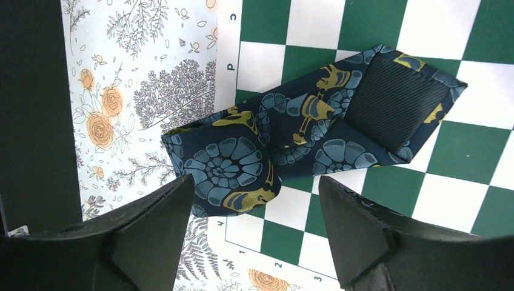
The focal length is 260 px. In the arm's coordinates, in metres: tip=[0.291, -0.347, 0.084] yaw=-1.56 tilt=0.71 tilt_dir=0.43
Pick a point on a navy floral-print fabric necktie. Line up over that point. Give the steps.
Navy floral-print fabric necktie: at (303, 127)
Going straight down, the gripper lands at: (267, 168)
Error right in the image ≈ 0.018 m
Error up in the image ≈ 0.024 m
Image right, in the arm's axes = (cos(yaw), sin(yaw)) = (cos(-1.56), sin(-1.56)) = (0.011, -1.000)
Image up, in the arm's axes = (-sin(yaw), cos(yaw)) = (1.000, 0.011)
Move = error right * image right + error up * image up = 0.018 * (0.011, -1.000) + 0.024 * (1.000, 0.011) = (0.024, -0.018) m
Target = tip + move = (0.291, -0.347) + (0.024, -0.018) = (0.315, -0.365) m
Length of the move = sqrt(0.024^2 + (-0.018)^2) = 0.030 m
Lined up before the move (within 0.02 m)? 0.030 >= 0.02, so no
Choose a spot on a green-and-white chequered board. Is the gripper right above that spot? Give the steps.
Green-and-white chequered board: at (448, 157)
Going straight down, the gripper lands at: (267, 168)
Error right in the image ≈ 0.114 m
Error up in the image ≈ 0.007 m
Image right, in the arm's axes = (cos(yaw), sin(yaw)) = (cos(-1.56), sin(-1.56)) = (0.011, -1.000)
Image up, in the arm's axes = (-sin(yaw), cos(yaw)) = (1.000, 0.011)
Move = error right * image right + error up * image up = 0.114 * (0.011, -1.000) + 0.007 * (1.000, 0.011) = (0.008, -0.114) m
Target = tip + move = (0.291, -0.347) + (0.008, -0.114) = (0.299, -0.461) m
Length of the move = sqrt(0.008^2 + (-0.114)^2) = 0.114 m
Lined up (within 0.02 m)? 0.114 >= 0.02, so no
